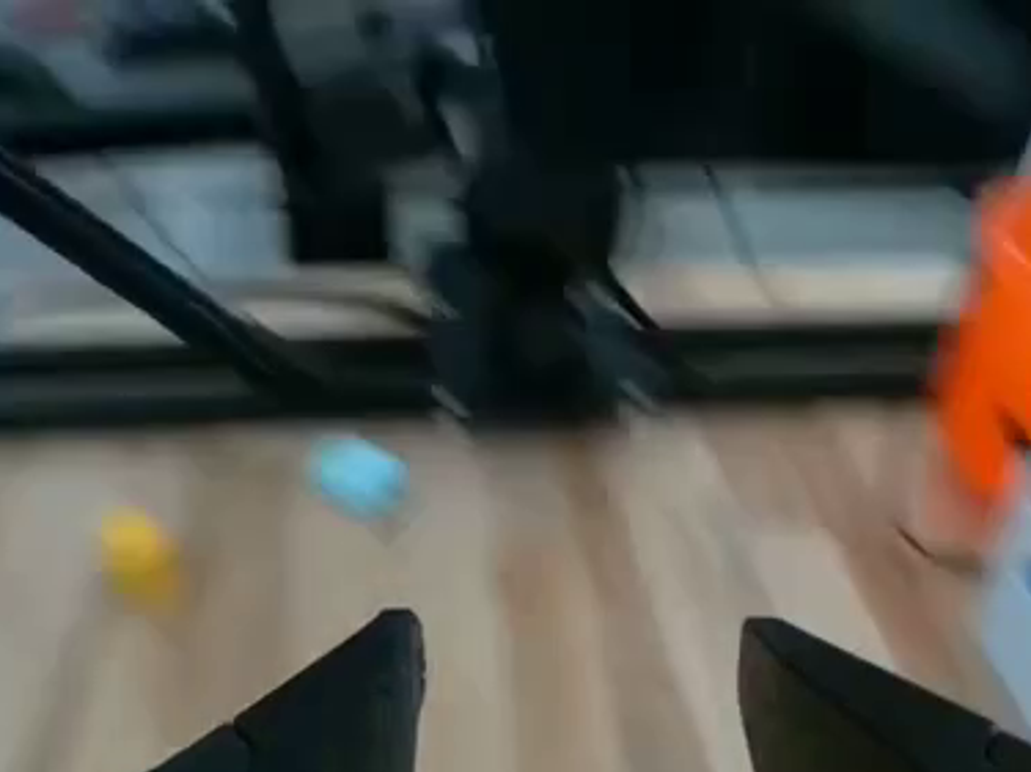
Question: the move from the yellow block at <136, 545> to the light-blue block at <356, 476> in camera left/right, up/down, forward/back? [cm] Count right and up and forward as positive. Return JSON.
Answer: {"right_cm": 8.8, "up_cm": 3.2, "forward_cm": 6.4}

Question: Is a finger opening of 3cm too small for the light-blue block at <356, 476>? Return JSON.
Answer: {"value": true}

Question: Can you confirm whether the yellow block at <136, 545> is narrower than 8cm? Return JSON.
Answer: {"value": true}

